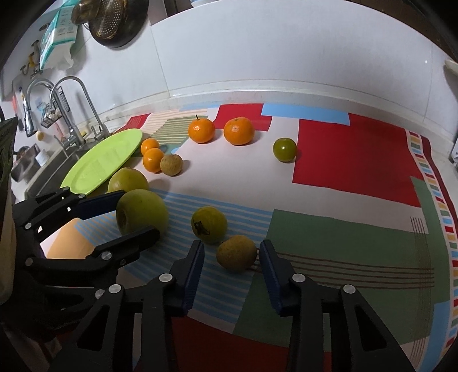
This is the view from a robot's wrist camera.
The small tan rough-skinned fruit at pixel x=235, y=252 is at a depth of 11 cm.
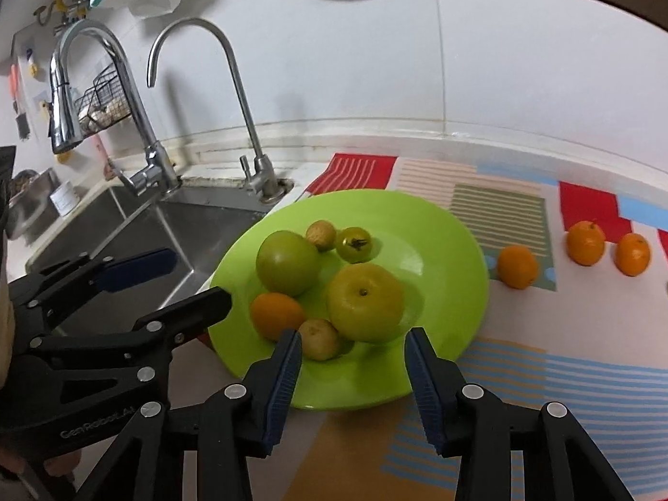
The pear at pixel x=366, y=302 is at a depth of 17 cm.
